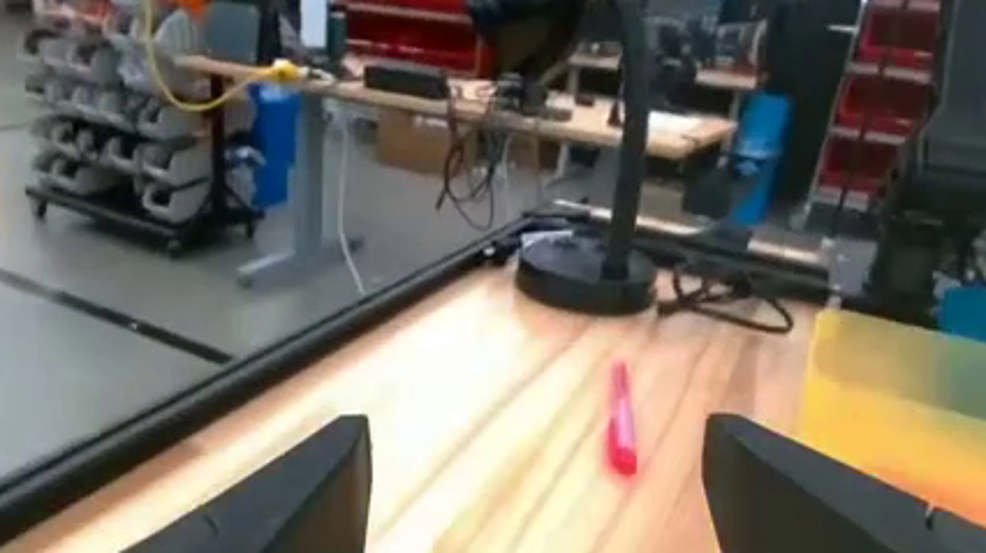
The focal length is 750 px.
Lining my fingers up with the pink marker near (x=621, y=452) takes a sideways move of 7.1 centimetres right.
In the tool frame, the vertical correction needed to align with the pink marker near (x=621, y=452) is 15.7 centimetres down.
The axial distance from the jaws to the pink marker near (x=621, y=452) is 27.7 centimetres.
